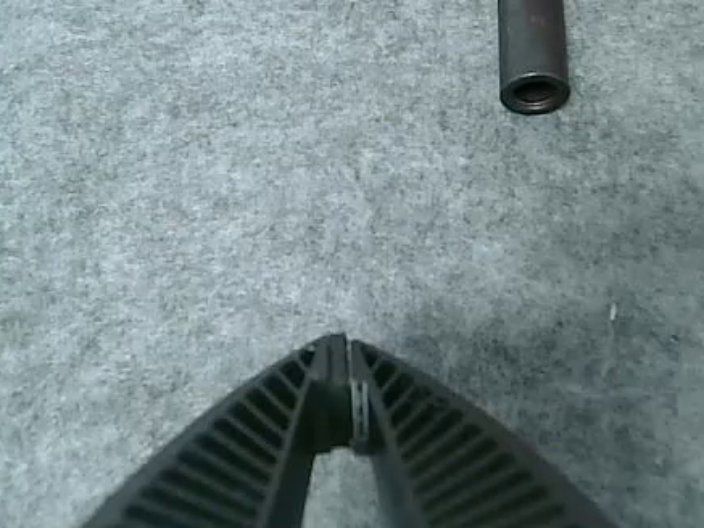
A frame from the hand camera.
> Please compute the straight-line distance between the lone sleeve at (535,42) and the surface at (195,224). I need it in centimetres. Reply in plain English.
The lone sleeve at (535,42) and the surface at (195,224) sit about 10.1 centimetres from each other.
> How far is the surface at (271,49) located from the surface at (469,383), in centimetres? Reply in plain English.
The vector from the surface at (271,49) to the surface at (469,383) has a length of 11.4 centimetres.
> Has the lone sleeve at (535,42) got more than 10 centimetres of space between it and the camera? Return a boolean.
true
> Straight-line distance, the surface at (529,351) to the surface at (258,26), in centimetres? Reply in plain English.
The real-world distance between the surface at (529,351) and the surface at (258,26) is approximately 12.5 centimetres.
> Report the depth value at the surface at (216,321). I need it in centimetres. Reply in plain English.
The surface at (216,321) lies at roughly 18.2 centimetres from the camera.
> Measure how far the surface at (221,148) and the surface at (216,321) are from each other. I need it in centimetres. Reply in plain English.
The surface at (221,148) and the surface at (216,321) are 5.0 centimetres apart.
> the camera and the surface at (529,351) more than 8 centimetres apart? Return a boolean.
true
